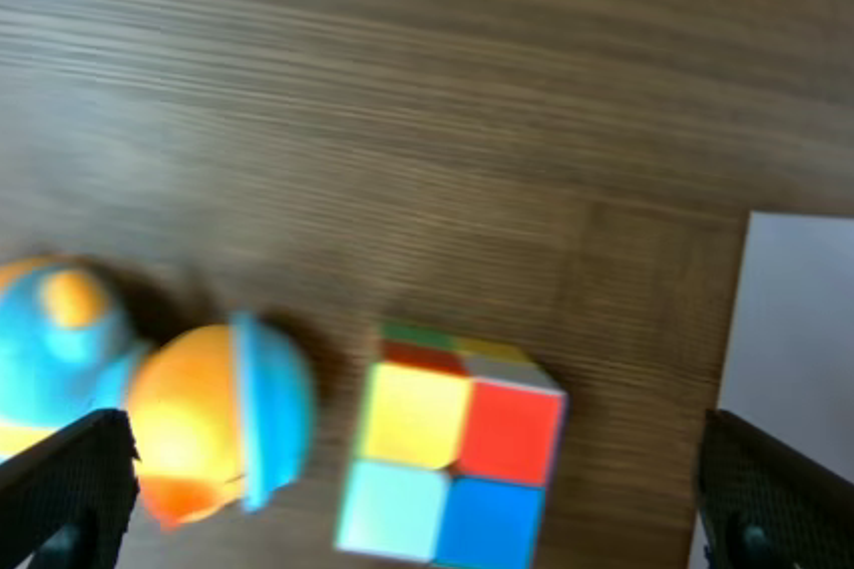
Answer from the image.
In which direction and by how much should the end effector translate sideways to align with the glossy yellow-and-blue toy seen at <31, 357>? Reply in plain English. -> I'd say 94 millimetres to the left.
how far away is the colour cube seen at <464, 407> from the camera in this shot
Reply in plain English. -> That's 165 millimetres.
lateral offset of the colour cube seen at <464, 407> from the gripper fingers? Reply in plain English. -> Just about 12 millimetres to the right.
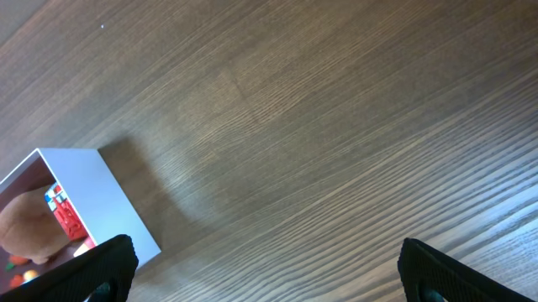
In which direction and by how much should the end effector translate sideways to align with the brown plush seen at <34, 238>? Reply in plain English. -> I'd say 308 millimetres to the left.
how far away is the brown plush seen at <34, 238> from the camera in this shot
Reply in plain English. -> That's 358 millimetres.
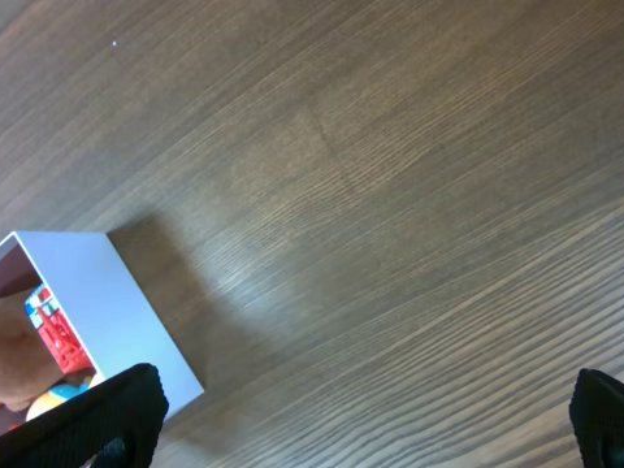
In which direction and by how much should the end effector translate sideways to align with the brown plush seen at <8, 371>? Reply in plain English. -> I'd say 309 millimetres to the left.
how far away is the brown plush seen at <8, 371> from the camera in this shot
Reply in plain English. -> That's 358 millimetres.
